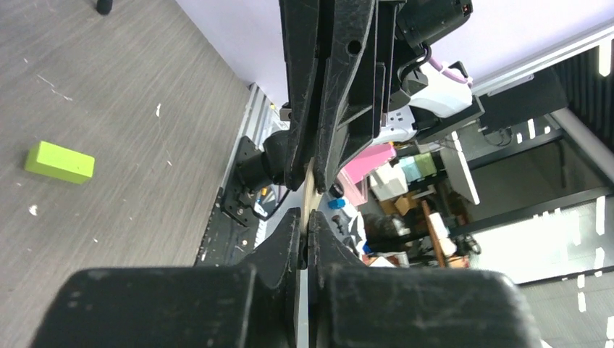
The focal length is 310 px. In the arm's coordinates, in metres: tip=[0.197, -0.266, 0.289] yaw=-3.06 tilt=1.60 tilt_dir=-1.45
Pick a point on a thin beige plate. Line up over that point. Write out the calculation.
Thin beige plate: pixel (310, 185)
Spot straight below the gripper: (30, 322)
Gap right in the image ~ -0.003 m
Gap up in the image ~ 0.012 m
Image right, in the arm's axes = (cos(yaw), sin(yaw)) = (cos(-3.06), sin(-3.06)) = (-0.997, -0.082)
Image up, in the arm's axes = (-sin(yaw), cos(yaw)) = (0.082, -0.997)
Move = gap right * image right + gap up * image up = -0.003 * (-0.997, -0.082) + 0.012 * (0.082, -0.997) = (0.004, -0.012) m
Goal = tip + move = (0.197, -0.266) + (0.004, -0.012) = (0.201, -0.278) m
Distance to move = sqrt(0.004**2 + (-0.012)**2) = 0.013 m
Already lined up (within 0.02 m)? 0.013 < 0.02, so yes
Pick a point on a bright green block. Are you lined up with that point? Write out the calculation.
Bright green block: pixel (59, 162)
Spot straight below the gripper: (30, 322)
Gap right in the image ~ -0.057 m (as if seen from straight overhead; perspective puts the point's pixel right of the landing spot)
Gap up in the image ~ 0.132 m
Image right, in the arm's axes = (cos(yaw), sin(yaw)) = (cos(-3.06), sin(-3.06)) = (-0.997, -0.082)
Image up, in the arm's axes = (-sin(yaw), cos(yaw)) = (0.082, -0.997)
Move = gap right * image right + gap up * image up = -0.057 * (-0.997, -0.082) + 0.132 * (0.082, -0.997) = (0.068, -0.127) m
Goal = tip + move = (0.197, -0.266) + (0.068, -0.127) = (0.265, -0.393) m
Distance to move = sqrt(0.068**2 + (-0.127)**2) = 0.144 m
Lined up (within 0.02 m)? 0.144 >= 0.02, so no
